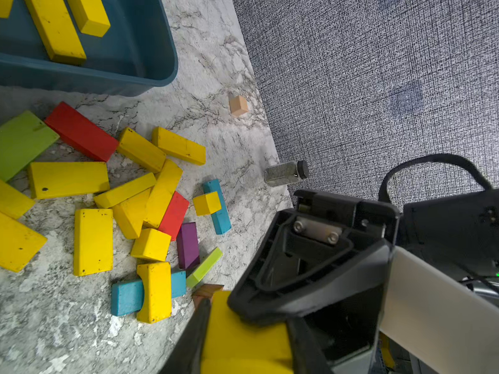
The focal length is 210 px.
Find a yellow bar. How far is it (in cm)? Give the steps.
Location: (46, 7)
Edge pixels: (40, 34), (72, 21)
Span in pixels = √((72 − 40)² + (34 − 21)²) = 35 px
Physical span ≈ 3.2 cm
Distance = focal length × physical span ÷ span in pixels = 210 × 3.2 ÷ 35 = 19.2 cm
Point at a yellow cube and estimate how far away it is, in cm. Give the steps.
Location: (207, 203)
Edge pixels: (194, 207), (219, 200)
Span in pixels = √((219 − 194)² + (207 − 200)²) = 26 px
Physical span ≈ 4.0 cm
Distance = focal length × physical span ÷ span in pixels = 210 × 4.0 ÷ 26 = 32.3 cm
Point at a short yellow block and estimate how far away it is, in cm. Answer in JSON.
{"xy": [154, 273], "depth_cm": 23.7}
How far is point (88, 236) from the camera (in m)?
0.20
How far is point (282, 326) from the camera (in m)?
0.08
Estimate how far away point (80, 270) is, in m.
0.20
